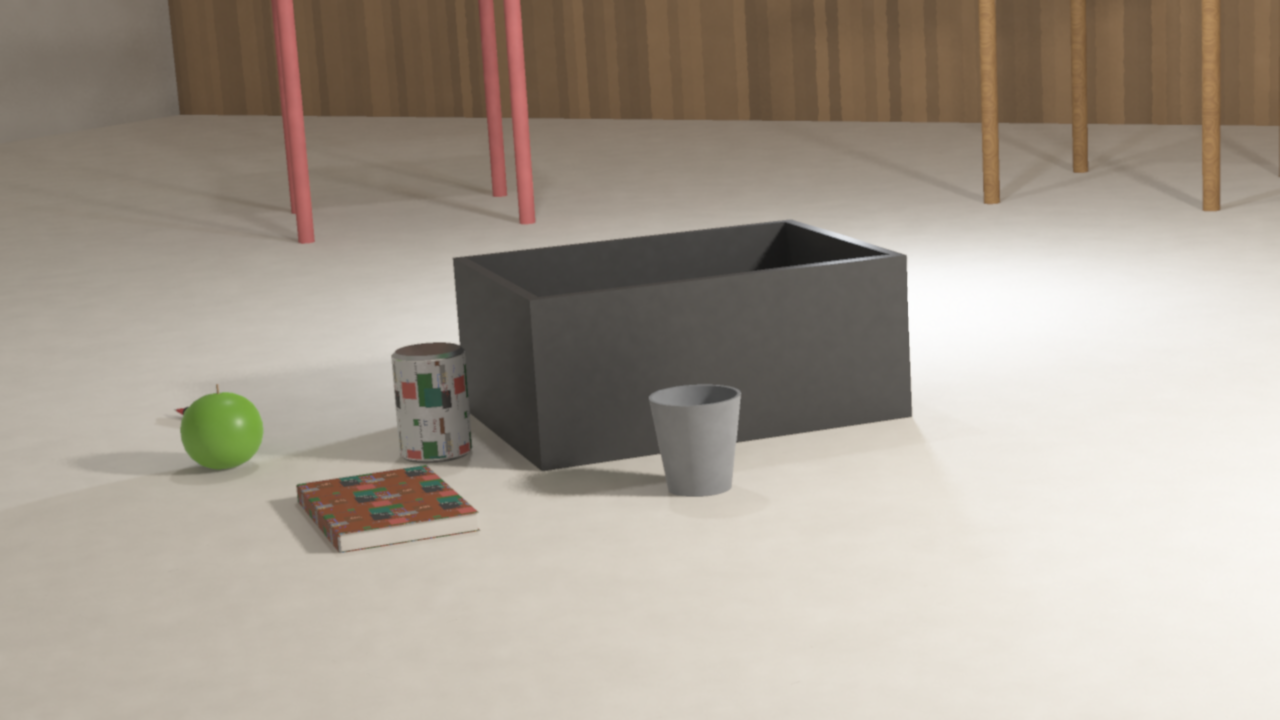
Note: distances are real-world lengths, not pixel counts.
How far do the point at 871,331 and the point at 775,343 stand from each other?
10.6 centimetres

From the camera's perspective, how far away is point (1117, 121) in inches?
180.86

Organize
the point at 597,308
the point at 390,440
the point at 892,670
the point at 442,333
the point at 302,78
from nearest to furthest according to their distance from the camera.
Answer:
the point at 892,670 → the point at 597,308 → the point at 390,440 → the point at 442,333 → the point at 302,78

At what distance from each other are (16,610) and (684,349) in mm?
694

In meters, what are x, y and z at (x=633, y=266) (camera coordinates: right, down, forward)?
(-0.007, -0.104, 2.380)

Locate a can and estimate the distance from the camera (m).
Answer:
(431, 402), 2.120 m

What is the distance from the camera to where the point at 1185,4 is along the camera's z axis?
445.6cm

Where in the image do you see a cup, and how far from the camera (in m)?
(697, 437), 1.939 m

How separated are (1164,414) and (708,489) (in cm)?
50.9

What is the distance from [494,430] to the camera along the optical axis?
224.1 centimetres

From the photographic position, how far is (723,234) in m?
2.408

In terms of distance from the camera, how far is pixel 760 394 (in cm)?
214.2

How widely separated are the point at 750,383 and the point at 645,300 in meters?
0.143

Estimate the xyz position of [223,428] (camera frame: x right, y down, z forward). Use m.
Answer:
(-0.415, 0.068, 2.123)

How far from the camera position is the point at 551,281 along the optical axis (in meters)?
2.351

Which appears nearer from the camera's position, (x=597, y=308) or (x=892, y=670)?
(x=892, y=670)

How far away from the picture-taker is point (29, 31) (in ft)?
18.782

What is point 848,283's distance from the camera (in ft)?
7.060
